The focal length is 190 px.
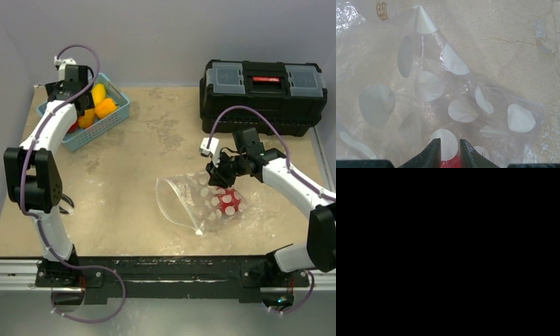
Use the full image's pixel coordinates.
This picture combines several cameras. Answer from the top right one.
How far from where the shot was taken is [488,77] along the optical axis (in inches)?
9.29

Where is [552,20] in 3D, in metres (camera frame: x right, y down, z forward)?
(0.131, -0.079, 0.237)

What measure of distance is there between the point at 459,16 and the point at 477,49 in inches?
1.91

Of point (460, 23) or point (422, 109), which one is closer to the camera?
point (422, 109)

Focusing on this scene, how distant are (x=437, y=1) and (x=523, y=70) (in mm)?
141

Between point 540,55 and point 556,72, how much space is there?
0.028 meters

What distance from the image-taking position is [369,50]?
6.60 inches

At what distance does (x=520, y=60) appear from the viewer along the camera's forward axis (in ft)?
0.771

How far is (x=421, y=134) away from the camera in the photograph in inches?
6.07

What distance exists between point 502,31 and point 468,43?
0.046m

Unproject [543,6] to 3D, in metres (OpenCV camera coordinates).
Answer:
(0.120, -0.097, 0.239)

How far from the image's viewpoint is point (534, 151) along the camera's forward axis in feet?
0.730

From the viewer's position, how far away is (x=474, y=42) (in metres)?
0.242

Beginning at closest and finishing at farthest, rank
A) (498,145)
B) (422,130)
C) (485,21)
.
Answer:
(422,130) < (498,145) < (485,21)

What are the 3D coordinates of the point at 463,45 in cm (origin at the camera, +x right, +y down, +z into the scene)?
(1.9, -4.9, 24.2)

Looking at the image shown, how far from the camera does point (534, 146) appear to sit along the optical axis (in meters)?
0.223

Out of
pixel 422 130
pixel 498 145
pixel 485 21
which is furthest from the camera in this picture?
pixel 485 21

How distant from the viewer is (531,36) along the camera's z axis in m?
0.237

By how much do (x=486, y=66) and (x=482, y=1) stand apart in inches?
3.31

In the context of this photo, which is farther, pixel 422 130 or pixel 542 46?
pixel 542 46

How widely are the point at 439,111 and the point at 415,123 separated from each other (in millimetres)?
23

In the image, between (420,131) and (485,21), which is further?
(485,21)

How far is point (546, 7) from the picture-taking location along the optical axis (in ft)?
0.784
